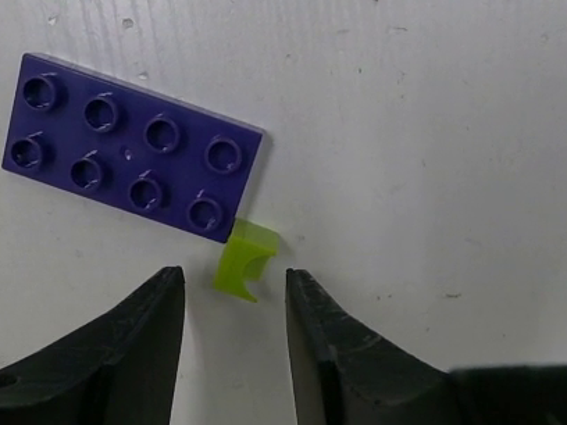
To reach the lime green lego near (x=253, y=245), the purple lego near (x=114, y=143) would have to move horizontally in the image, toward the right.
The way the purple lego near (x=114, y=143) must go, vertically in the frame, to land at the lime green lego near (x=253, y=245) is down.
